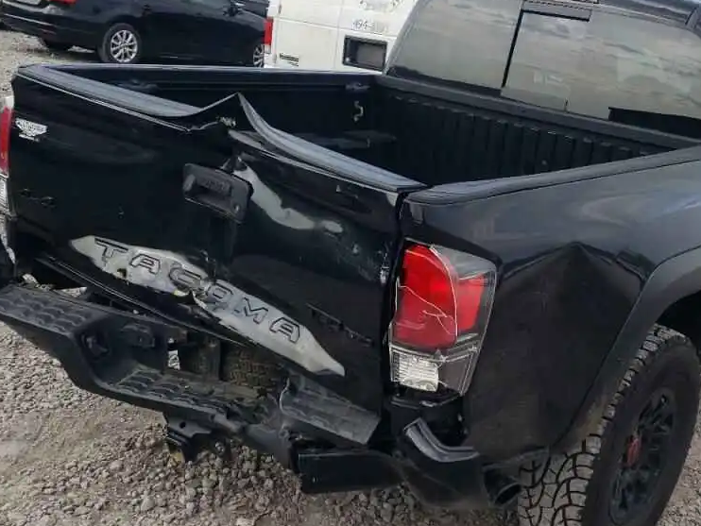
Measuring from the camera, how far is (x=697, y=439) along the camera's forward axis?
12.9 ft

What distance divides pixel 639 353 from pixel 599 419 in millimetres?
270

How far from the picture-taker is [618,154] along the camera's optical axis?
353 cm

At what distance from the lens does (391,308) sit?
7.29ft

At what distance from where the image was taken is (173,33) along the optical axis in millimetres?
12571

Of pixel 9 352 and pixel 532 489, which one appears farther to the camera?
pixel 9 352

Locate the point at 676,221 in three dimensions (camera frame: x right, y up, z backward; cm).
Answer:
(105, 13, -275)

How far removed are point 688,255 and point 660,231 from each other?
19 centimetres

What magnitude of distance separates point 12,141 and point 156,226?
70cm

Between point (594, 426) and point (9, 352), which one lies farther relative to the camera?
point (9, 352)

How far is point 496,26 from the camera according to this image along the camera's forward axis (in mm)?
3938

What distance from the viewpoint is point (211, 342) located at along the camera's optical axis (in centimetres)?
280

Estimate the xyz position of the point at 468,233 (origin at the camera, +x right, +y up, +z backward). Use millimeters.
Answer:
(289, 72, -2145)

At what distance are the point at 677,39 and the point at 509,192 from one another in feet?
5.25

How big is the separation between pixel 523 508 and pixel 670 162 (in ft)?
3.99

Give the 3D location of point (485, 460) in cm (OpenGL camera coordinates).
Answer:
(36, -53, -236)

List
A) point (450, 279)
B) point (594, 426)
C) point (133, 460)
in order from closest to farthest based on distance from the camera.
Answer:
1. point (450, 279)
2. point (594, 426)
3. point (133, 460)

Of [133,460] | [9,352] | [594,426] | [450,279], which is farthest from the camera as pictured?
[9,352]

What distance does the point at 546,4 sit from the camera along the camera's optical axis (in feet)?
12.3

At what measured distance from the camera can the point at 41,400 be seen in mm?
3773

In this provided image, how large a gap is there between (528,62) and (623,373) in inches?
68.1

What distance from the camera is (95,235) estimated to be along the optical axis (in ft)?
9.85

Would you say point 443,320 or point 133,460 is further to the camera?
point 133,460
